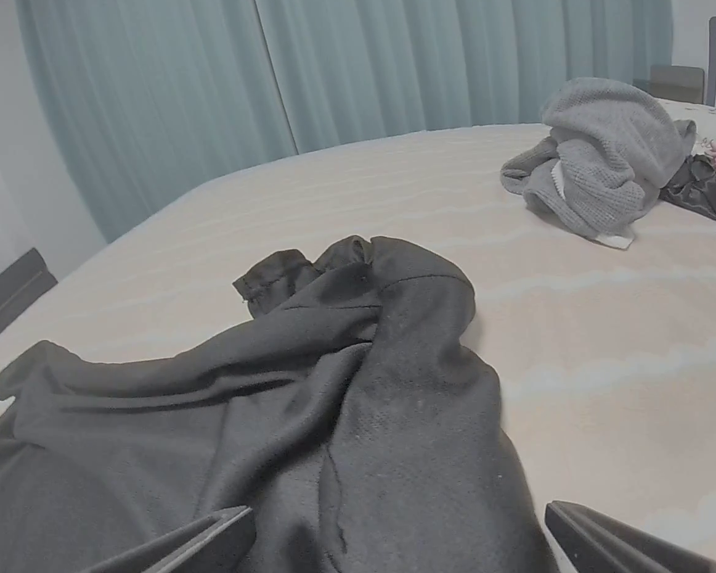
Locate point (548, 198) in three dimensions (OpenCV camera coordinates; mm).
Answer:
(157, -80, 244)

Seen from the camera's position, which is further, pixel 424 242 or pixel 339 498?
pixel 424 242

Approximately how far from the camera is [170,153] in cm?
160.0

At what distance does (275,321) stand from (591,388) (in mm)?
157

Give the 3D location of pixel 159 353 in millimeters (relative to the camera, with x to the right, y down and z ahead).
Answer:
(-154, 46, 224)

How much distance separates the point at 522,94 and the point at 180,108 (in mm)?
1566

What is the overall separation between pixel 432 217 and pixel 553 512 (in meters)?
0.279

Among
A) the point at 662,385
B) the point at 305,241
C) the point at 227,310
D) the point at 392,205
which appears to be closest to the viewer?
the point at 662,385

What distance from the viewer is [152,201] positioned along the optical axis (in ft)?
5.857

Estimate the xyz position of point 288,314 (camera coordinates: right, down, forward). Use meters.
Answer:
(-0.037, 0.014, 0.167)

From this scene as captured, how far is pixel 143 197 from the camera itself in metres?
1.778

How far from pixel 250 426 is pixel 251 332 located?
1.93 inches

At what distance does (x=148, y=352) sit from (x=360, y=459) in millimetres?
209

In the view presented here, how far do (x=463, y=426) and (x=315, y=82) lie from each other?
1534 millimetres

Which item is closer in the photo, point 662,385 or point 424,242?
point 662,385

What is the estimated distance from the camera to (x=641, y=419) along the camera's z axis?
0.305ft

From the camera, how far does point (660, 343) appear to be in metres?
0.121

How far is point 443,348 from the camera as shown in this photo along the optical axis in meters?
0.137

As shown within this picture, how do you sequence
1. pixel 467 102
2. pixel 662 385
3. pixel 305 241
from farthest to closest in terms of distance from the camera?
pixel 467 102, pixel 305 241, pixel 662 385

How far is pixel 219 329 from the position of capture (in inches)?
9.00

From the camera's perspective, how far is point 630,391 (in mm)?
105

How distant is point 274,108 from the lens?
139.5 cm

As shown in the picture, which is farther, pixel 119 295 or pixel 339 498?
pixel 119 295
